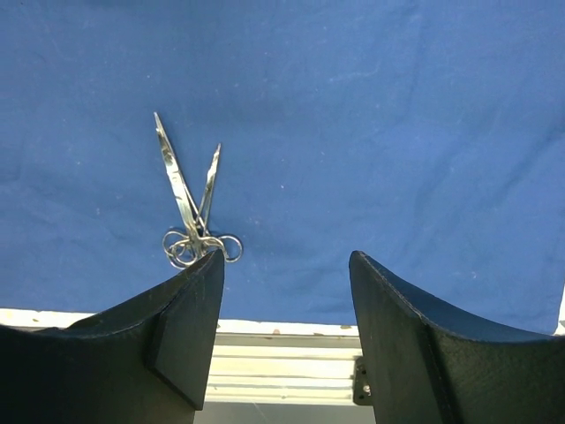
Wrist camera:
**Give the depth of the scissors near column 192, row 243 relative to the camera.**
I'd say 34 centimetres.

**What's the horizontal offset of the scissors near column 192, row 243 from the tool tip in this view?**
9 centimetres to the left to line up with the scissors near column 192, row 243.

